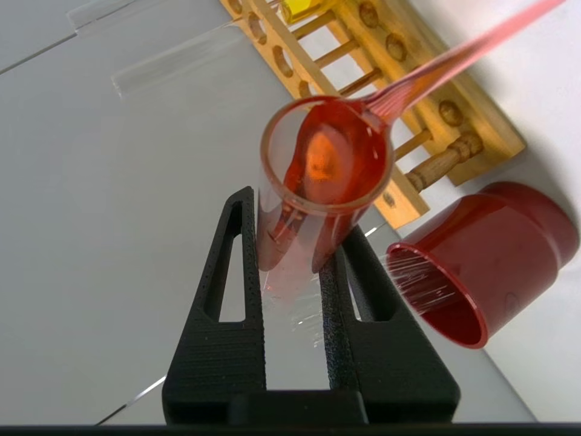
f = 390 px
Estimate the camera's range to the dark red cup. approximately 230 millimetres
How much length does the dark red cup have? approximately 112 millimetres
